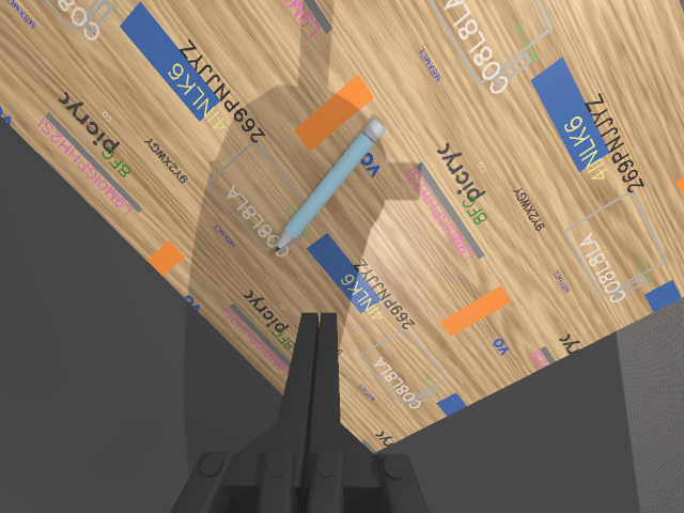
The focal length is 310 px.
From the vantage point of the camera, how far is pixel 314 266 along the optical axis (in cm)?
24.1

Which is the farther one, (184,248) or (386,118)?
(184,248)

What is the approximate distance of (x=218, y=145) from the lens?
215 millimetres

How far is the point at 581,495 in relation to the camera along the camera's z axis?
30.8 cm

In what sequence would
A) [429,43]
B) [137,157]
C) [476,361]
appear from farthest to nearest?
[476,361]
[137,157]
[429,43]

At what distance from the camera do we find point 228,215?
23.1 centimetres

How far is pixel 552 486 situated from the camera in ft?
1.005

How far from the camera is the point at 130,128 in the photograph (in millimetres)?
214

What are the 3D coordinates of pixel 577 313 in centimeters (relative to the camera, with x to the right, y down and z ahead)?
(18.3, 4.4, 24.3)

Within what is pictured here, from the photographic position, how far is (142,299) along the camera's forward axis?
25.9cm

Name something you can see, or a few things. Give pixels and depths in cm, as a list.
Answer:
- marker (332, 181): 20.7 cm

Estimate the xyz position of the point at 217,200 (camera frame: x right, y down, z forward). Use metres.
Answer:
(-0.091, -0.041, 0.228)

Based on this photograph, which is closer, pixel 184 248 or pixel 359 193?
pixel 359 193

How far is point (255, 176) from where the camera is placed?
8.68 inches

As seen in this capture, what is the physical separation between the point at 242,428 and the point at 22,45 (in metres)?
0.335

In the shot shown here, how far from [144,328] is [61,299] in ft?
0.236

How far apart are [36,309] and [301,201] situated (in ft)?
0.826

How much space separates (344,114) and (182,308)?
199 millimetres
